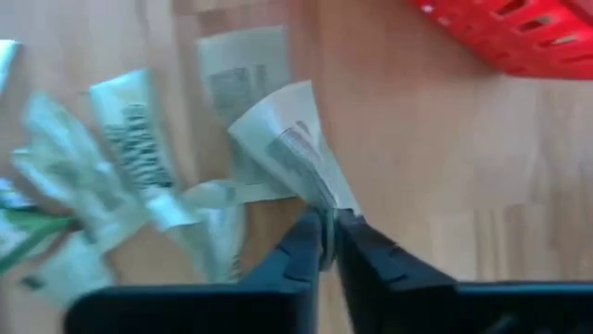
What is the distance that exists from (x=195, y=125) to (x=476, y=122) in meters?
0.107

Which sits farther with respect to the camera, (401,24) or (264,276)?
(401,24)

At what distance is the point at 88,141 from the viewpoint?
0.372 ft

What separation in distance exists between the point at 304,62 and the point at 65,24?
9.2cm

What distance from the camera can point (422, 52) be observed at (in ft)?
0.367

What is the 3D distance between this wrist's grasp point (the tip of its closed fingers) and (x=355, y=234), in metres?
0.026

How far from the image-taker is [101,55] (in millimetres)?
114

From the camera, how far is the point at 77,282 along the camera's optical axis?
118 mm

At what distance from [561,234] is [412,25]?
3.89 inches

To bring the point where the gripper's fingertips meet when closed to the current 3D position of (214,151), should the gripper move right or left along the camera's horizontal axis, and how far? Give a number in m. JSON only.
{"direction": "left", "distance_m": 0.044}

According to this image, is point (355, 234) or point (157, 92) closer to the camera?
point (355, 234)

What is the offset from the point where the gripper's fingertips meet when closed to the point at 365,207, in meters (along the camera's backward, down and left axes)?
(-0.008, -0.003, -0.014)

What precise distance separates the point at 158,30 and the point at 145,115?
1.28 inches

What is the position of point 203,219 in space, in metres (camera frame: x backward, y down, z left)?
(-0.116, 0.020, 0.038)

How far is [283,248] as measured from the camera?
0.244ft

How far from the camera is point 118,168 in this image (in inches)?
4.53

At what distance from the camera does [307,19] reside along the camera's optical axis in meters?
0.112

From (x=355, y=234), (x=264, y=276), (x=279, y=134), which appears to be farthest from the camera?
(x=279, y=134)

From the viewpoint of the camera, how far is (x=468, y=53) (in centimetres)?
11.2

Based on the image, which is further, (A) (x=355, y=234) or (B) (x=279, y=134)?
(B) (x=279, y=134)

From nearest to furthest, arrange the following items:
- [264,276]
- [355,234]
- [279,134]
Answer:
[264,276]
[355,234]
[279,134]

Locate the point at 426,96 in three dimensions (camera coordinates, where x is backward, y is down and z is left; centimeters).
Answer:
(-11.3, -2.7, -4.7)

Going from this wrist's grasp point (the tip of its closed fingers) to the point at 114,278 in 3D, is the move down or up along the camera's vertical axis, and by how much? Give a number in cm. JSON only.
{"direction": "down", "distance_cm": 2.6}

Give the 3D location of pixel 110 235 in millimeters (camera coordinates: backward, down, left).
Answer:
(-116, 26, 75)

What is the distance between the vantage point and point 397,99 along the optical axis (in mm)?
114

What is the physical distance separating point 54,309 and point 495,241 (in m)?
0.180

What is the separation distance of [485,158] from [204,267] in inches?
4.62
